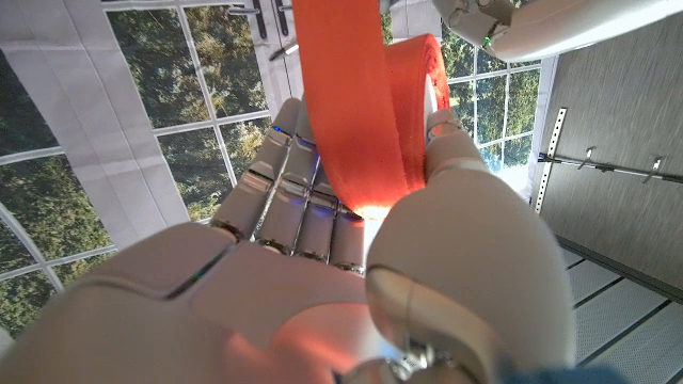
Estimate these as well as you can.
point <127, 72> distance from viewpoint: 0.445 metres
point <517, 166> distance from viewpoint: 0.878 metres
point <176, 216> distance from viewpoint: 0.548 metres
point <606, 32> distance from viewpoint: 0.177 metres
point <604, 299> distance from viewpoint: 1.448 metres
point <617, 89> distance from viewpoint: 1.357 metres
